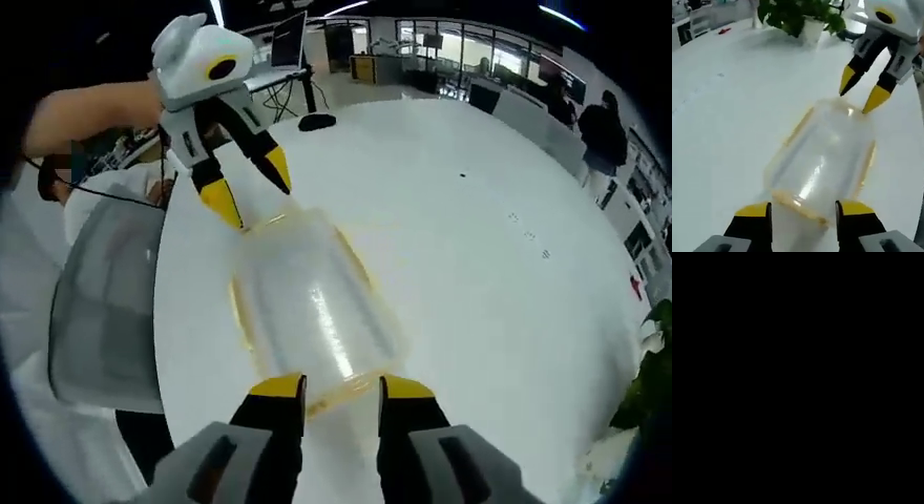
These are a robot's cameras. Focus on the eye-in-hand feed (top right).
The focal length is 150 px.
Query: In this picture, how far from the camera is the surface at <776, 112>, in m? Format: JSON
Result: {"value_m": 0.302}
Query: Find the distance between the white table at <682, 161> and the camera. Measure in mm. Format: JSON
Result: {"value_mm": 211}
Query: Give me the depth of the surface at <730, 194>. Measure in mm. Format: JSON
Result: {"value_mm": 194}
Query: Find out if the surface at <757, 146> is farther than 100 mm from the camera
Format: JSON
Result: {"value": true}
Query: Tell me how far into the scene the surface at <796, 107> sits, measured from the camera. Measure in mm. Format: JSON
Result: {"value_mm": 315}
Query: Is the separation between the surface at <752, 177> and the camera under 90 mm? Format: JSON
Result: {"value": false}
